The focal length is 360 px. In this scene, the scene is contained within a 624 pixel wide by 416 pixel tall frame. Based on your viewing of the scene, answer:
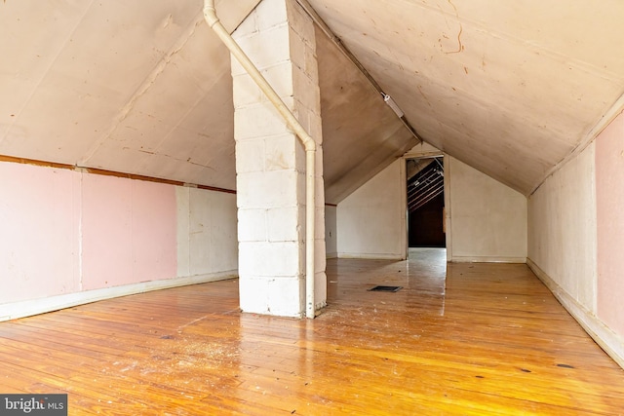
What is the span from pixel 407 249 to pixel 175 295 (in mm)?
5314

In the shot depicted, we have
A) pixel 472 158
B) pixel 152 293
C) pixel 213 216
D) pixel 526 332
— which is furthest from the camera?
pixel 472 158

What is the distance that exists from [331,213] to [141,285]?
485 cm

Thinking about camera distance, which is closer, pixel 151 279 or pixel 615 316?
pixel 615 316

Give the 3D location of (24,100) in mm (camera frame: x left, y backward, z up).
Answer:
(2076, -2592, 775)

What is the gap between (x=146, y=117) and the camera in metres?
3.34

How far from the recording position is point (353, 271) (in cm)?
567

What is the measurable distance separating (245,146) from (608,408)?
2611mm

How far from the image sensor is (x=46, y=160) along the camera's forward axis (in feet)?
10.3

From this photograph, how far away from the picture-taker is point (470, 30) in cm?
192

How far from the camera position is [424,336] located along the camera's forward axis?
2.19 meters

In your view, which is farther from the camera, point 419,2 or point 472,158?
point 472,158

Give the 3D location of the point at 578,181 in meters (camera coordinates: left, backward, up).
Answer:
(-1.91, -2.56, 0.19)

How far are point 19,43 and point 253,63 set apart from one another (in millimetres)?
1471

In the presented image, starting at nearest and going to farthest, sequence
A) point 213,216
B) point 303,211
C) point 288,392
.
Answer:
1. point 288,392
2. point 303,211
3. point 213,216

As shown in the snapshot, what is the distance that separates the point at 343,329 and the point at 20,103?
280 cm

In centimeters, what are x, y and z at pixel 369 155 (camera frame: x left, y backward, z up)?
(-109, -682, 100)

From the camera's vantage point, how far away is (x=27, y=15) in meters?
2.15

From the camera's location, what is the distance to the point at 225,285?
4.38 m

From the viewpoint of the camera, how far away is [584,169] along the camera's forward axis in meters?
2.39

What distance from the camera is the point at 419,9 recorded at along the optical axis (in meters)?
2.04

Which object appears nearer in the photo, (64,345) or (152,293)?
(64,345)

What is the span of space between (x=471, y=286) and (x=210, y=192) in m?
3.50
